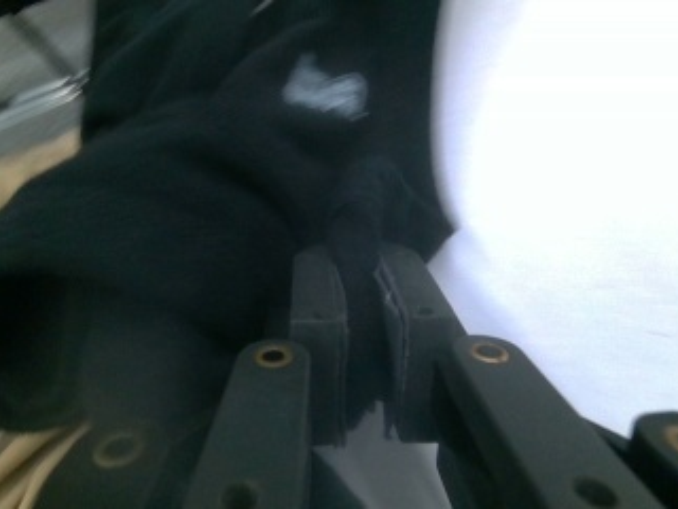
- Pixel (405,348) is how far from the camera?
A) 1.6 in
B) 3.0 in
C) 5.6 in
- B
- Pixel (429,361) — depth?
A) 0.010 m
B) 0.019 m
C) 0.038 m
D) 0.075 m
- D
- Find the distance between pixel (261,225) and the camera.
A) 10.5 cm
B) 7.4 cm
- A
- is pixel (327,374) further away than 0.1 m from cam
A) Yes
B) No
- B
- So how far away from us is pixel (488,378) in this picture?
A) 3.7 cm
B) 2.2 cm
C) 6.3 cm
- C
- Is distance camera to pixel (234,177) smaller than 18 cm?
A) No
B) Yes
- B
